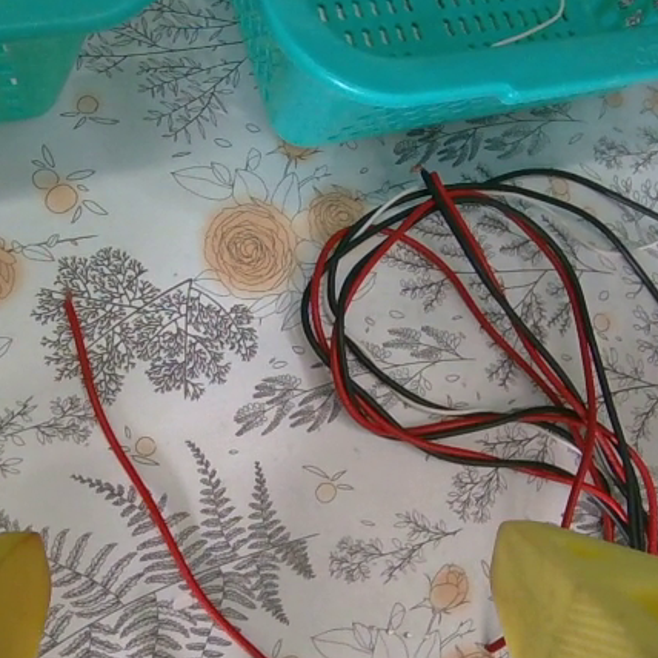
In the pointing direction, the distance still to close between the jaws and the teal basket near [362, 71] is 4 inches.
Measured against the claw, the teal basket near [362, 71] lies right.
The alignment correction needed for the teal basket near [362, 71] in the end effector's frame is 1 inch right and 3 inches up.
